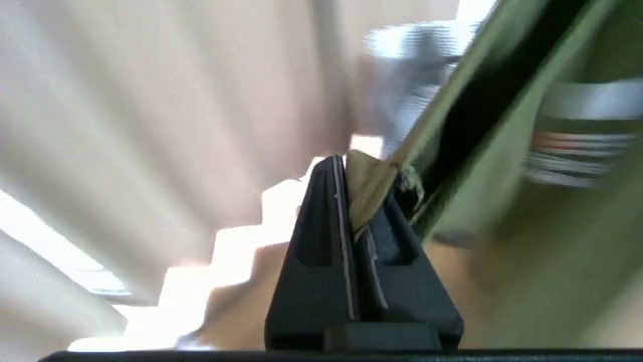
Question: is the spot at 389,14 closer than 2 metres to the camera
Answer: yes

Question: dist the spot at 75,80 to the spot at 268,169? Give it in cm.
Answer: I'd say 48.4 centimetres.

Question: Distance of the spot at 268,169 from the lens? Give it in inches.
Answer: That's 35.2 inches.

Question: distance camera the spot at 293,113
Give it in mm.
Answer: That's 853 millimetres.

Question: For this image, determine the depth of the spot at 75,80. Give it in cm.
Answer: That's 48.2 centimetres.

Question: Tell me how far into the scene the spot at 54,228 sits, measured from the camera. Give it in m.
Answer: Its depth is about 0.558 metres.

